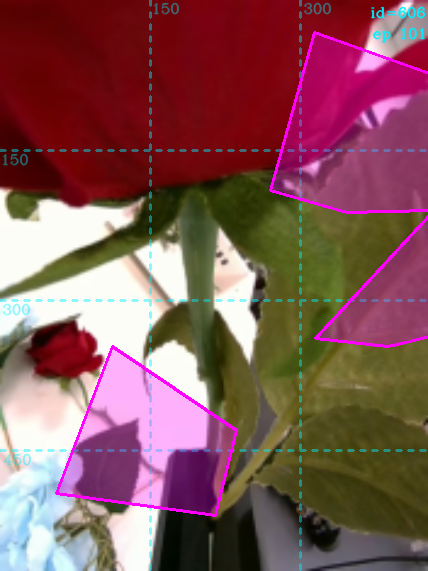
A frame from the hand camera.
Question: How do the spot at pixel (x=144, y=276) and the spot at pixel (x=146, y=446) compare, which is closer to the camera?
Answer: the spot at pixel (x=146, y=446)

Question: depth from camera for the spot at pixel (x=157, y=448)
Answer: 21.3 inches

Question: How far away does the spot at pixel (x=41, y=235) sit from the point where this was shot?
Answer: 21.7 inches

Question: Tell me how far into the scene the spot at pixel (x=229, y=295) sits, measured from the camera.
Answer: 36.0 inches

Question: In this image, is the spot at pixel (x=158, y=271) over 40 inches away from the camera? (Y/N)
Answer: N

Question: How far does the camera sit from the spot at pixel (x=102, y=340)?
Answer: 21.9 inches

